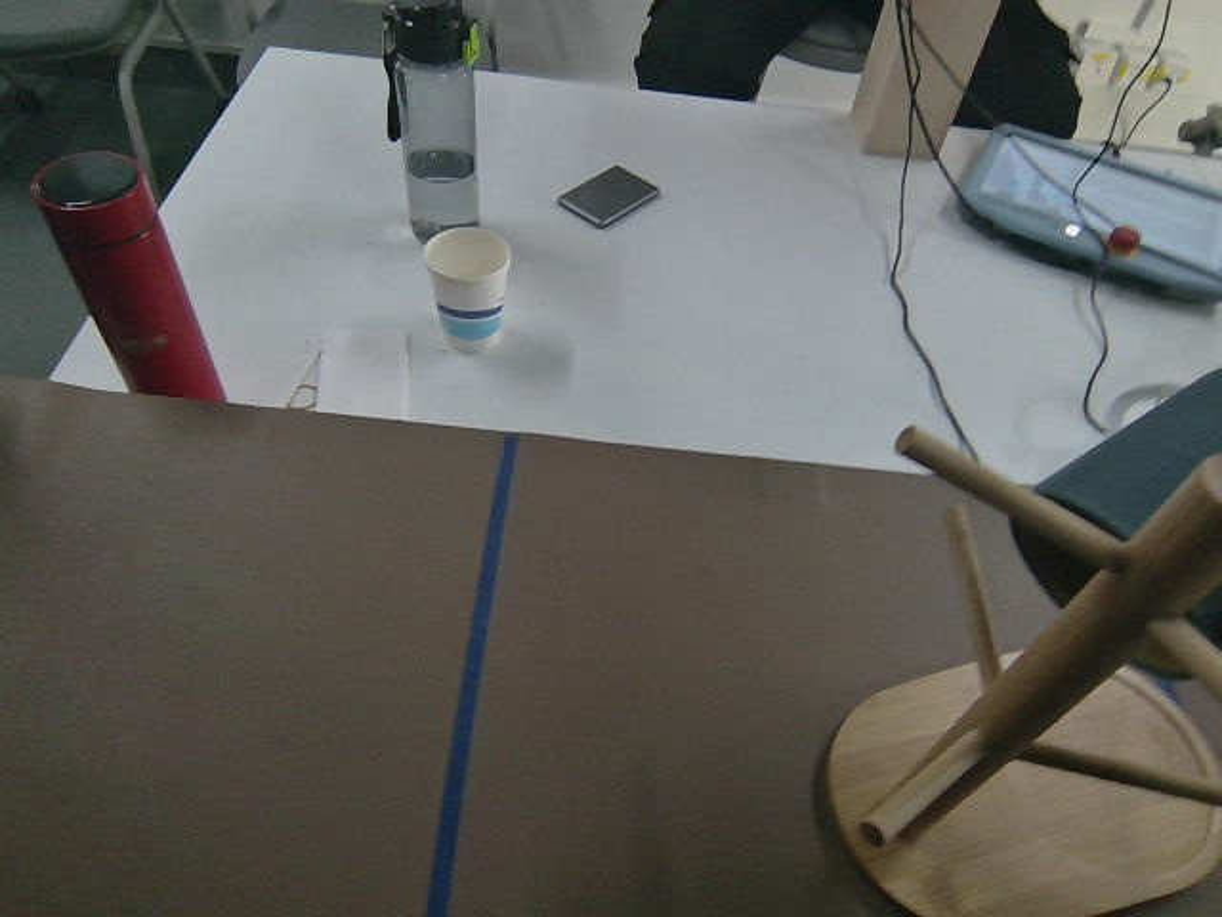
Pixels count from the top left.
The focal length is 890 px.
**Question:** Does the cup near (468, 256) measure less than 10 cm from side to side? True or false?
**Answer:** True.

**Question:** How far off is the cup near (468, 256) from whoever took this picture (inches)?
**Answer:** Approximately 27 in.

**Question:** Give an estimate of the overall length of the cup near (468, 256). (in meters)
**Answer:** Somewhere around 0.10 m.

